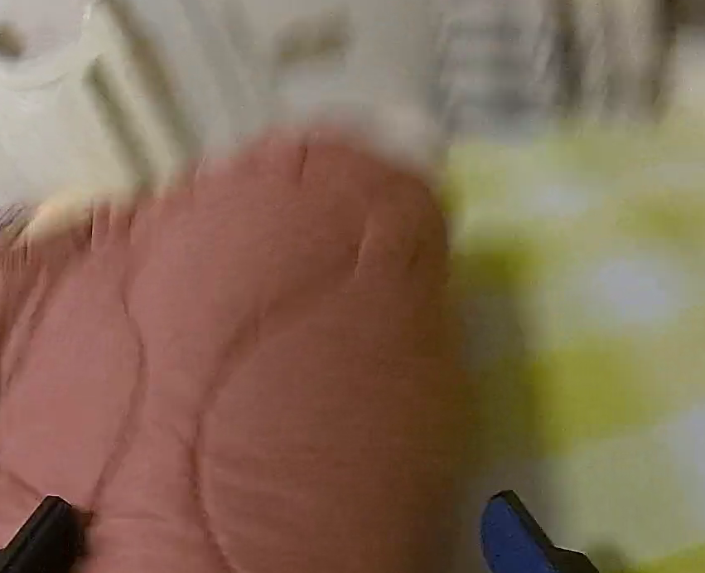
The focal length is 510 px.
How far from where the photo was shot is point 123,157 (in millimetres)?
1121

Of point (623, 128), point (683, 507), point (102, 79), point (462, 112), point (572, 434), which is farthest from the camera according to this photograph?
point (102, 79)

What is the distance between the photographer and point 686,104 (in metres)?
0.407

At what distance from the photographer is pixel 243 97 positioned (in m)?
1.121

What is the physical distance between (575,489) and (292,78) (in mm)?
1120

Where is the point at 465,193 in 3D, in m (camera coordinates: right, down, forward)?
(0.084, -0.069, 0.366)

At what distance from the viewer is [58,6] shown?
934 mm

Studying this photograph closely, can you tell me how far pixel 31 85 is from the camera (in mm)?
985

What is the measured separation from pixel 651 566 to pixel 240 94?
1.179m

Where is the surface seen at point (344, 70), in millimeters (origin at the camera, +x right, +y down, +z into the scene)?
(-7, -501, 1110)

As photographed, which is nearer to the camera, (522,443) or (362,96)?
(522,443)

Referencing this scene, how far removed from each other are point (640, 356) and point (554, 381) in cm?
4.4

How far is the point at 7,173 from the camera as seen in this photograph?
1094mm

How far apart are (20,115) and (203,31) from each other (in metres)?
0.498

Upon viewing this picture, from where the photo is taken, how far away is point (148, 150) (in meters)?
1.120

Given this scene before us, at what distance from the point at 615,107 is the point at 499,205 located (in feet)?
0.806

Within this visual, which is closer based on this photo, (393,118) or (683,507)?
(683,507)

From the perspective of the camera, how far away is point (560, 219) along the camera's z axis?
1.002ft

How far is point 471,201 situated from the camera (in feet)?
1.159

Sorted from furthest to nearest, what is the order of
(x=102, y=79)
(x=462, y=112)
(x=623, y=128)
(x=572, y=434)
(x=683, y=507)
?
1. (x=102, y=79)
2. (x=462, y=112)
3. (x=623, y=128)
4. (x=572, y=434)
5. (x=683, y=507)

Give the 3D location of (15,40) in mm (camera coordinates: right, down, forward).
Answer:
(-791, -653, 954)

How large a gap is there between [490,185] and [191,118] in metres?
0.958

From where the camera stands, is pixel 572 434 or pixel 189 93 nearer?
pixel 572 434
